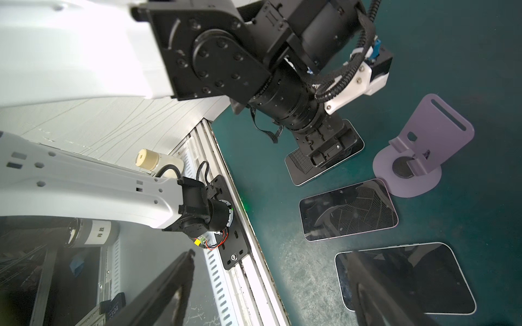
For alignment with the lilac phone stand near column 437, row 131, what lateral step should the arm take? Answer: 186 mm right.
How far should the end effector advance along its axis to be level with the lilac phone stand near column 437, row 131? Answer: ~126 mm.
Vertically, in the tool's frame, how far is it from the tool tip's line to the lilac phone stand near column 437, row 131? Answer: 21 mm up.
